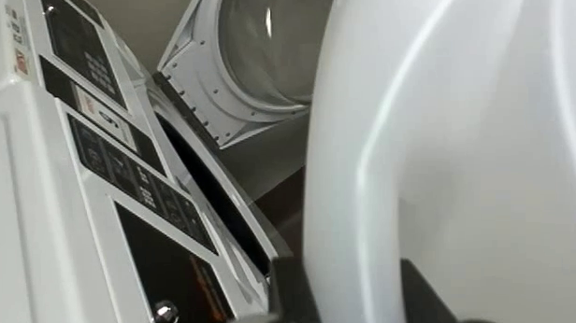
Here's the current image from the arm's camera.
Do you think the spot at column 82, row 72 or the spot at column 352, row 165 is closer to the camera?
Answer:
The spot at column 352, row 165
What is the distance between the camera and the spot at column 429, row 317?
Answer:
13.8 cm
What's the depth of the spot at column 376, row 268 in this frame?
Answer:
15.0 cm
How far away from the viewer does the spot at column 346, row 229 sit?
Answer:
15.3 cm
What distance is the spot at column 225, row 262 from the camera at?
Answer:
72.1 cm
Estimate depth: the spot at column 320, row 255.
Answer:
15.4 cm
